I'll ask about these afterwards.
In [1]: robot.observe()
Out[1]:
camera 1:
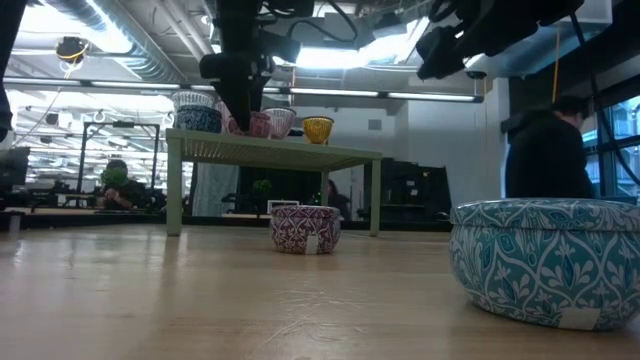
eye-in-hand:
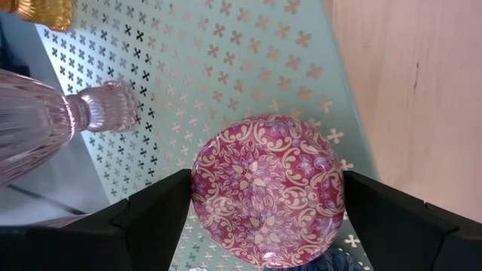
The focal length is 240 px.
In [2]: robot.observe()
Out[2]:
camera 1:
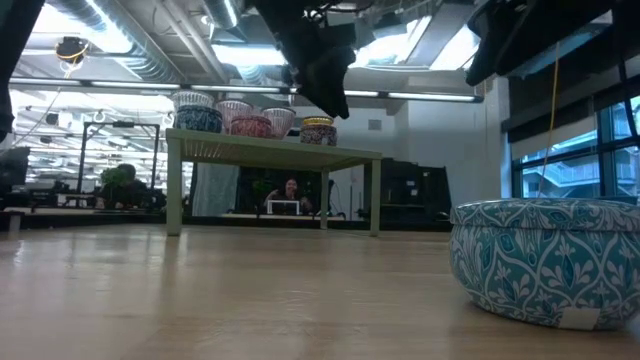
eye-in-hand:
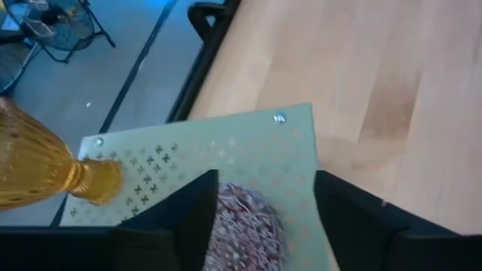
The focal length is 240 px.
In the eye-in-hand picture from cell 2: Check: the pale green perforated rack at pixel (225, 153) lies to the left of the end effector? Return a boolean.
true
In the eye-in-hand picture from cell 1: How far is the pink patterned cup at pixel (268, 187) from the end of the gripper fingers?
about 12 mm
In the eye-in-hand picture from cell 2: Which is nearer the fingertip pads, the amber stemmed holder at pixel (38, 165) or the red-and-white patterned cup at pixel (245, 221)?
the red-and-white patterned cup
